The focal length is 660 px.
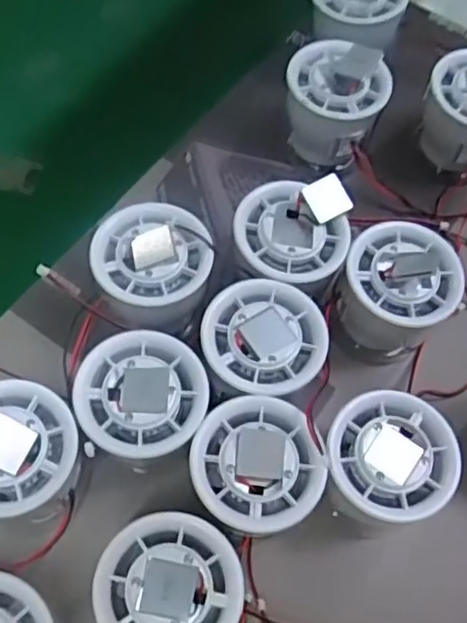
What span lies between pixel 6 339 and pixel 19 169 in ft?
0.40

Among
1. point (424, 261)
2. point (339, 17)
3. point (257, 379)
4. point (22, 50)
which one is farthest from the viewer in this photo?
point (22, 50)

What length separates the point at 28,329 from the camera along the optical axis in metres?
0.35

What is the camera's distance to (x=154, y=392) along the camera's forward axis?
285 mm

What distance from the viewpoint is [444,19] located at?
476 mm

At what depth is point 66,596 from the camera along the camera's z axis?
0.30 m

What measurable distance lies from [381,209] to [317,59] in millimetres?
94

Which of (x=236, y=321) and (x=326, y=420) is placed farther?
(x=326, y=420)

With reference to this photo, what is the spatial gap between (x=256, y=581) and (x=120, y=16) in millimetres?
390

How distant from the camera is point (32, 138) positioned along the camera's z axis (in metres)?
0.49

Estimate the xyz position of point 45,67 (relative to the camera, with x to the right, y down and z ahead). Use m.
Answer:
(-0.127, -0.164, 0.456)

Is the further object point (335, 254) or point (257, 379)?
point (335, 254)

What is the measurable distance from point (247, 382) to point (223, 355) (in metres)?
0.02

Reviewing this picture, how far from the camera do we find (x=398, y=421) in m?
0.29

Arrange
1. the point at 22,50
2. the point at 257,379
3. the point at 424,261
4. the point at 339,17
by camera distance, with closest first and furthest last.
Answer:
the point at 257,379 → the point at 424,261 → the point at 339,17 → the point at 22,50

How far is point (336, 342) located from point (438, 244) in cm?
7.2

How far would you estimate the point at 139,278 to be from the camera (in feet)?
1.02

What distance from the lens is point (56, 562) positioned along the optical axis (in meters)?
0.30

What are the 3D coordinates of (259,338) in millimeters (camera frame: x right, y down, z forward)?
(12, 13, 303)

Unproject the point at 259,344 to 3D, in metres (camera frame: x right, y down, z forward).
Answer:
(0.012, 0.015, 0.301)

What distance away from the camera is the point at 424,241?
1.095ft

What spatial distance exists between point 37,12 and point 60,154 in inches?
3.92

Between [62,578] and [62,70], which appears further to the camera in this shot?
[62,70]
